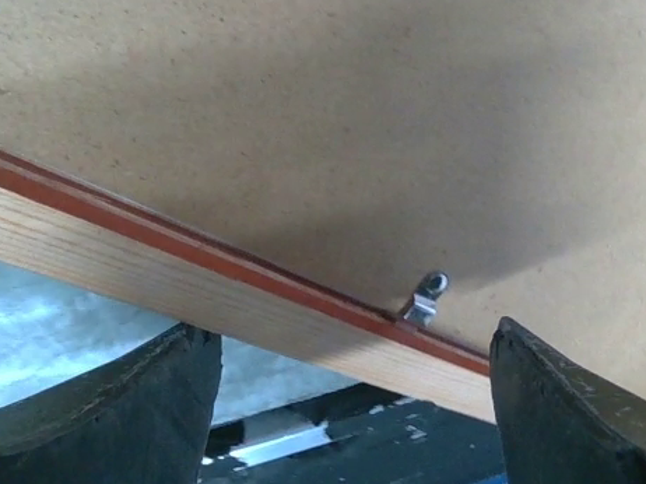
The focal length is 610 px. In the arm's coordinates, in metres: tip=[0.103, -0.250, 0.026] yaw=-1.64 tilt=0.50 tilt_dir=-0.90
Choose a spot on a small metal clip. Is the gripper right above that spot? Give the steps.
Small metal clip: at (420, 305)
Spot straight below the gripper: (350, 314)
Gap right in the picture ≈ 0.020 m
Gap up in the picture ≈ -0.004 m
Picture right, in the arm's axes = (cos(yaw), sin(yaw)) = (cos(-1.64), sin(-1.64)) = (-0.069, -0.998)
Picture up, in the arm's axes = (-sin(yaw), cos(yaw)) = (0.998, -0.069)
Move = gap right × picture right + gap up × picture up = 0.020 × (-0.069, -0.998) + (-0.004) × (0.998, -0.069) = (-0.005, -0.020) m
New position = tip + move = (0.103, -0.250) + (-0.005, -0.020) = (0.098, -0.270) m
Distance to move = √((-0.005)² + (-0.020)²) = 0.021 m
Lined up (within 0.02 m)? 0.021 ≥ 0.02, so no
